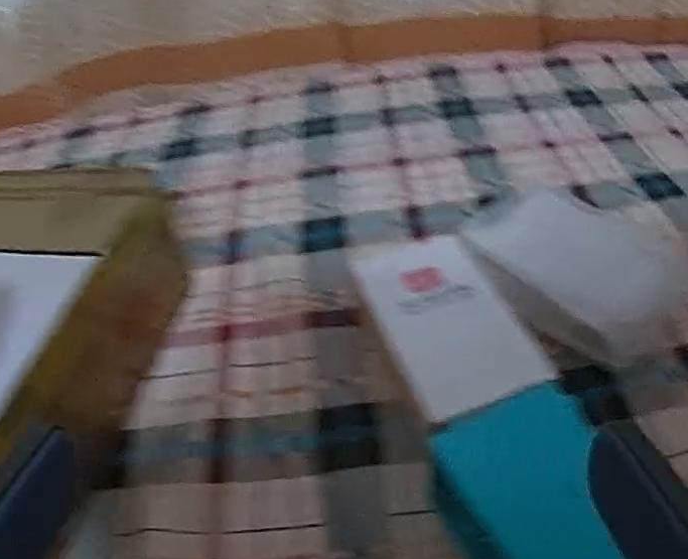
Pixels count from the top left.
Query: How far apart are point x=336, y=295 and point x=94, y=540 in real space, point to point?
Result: Roughly 0.129 metres.
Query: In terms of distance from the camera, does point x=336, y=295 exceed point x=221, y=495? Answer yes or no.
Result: Yes.
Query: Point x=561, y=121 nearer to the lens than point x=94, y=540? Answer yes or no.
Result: No.
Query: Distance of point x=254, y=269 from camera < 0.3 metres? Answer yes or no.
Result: Yes.
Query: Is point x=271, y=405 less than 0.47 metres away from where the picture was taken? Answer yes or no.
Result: Yes.
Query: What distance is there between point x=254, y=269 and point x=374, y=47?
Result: Roughly 0.231 metres.
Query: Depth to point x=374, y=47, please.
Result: Roughly 0.415 metres.
